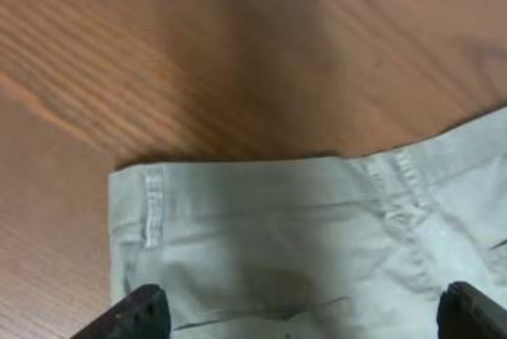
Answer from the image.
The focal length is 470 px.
The pale khaki shorts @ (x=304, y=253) appear at a camera distance of 34.6 centimetres.
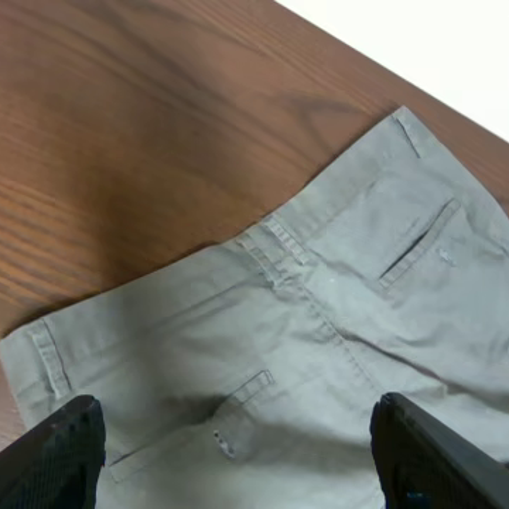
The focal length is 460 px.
The shorts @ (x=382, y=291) appear at a camera distance of 41.7 centimetres.
